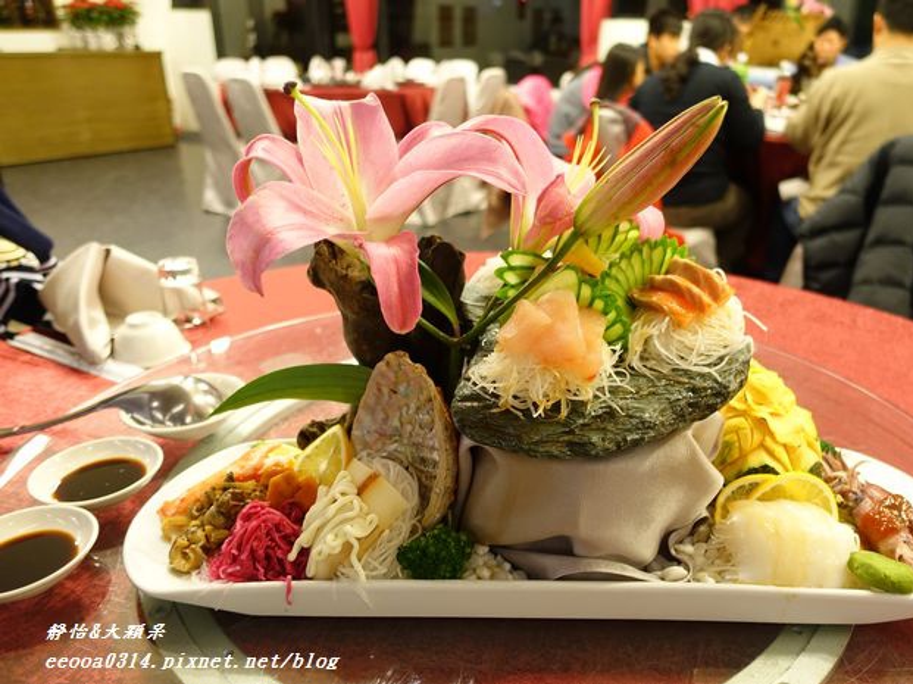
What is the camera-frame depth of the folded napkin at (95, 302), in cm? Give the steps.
Opposite edges: (59, 332), (147, 259)
Actual size parallel to the image plane: about 15.4 cm
Size in the image = sqrt((147 - 59)^2 + (332 - 259)^2) = 114 px
Focal length: about 690 px
Distance from the camera = focal length * actual size / size in the image = 690 * 15.4 / 114 = 93.2 cm
